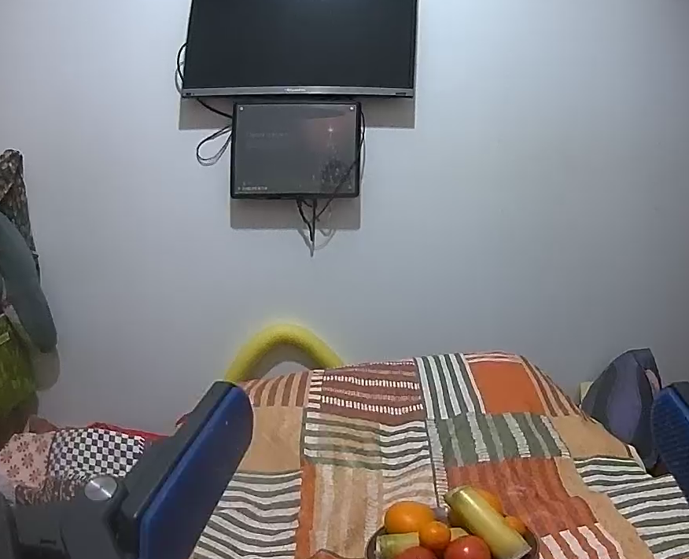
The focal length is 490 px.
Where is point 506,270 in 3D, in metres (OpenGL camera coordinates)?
(0.554, 0.028, -1.589)

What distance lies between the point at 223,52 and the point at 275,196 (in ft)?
1.581

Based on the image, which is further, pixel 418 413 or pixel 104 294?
pixel 104 294

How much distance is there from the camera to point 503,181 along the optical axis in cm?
153.3

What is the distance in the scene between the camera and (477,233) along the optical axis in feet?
5.120

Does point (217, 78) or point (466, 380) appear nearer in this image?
point (466, 380)

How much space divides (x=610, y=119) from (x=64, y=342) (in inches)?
85.04

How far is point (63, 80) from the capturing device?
138.6cm

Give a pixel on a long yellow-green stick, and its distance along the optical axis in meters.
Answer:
[486,521], 0.463 meters

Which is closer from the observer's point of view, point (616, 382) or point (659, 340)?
point (616, 382)

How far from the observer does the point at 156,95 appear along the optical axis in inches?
55.98

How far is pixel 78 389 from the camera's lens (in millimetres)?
1572

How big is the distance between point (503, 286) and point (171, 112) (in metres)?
1.265

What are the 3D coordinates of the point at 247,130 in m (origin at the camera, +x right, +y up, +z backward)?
(-0.304, 0.434, -1.385)

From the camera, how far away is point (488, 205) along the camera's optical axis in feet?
5.067

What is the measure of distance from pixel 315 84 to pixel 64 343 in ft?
4.104

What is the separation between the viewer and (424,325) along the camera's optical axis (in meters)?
1.607

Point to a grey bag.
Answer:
(620, 391)

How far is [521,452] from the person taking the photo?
0.667 m
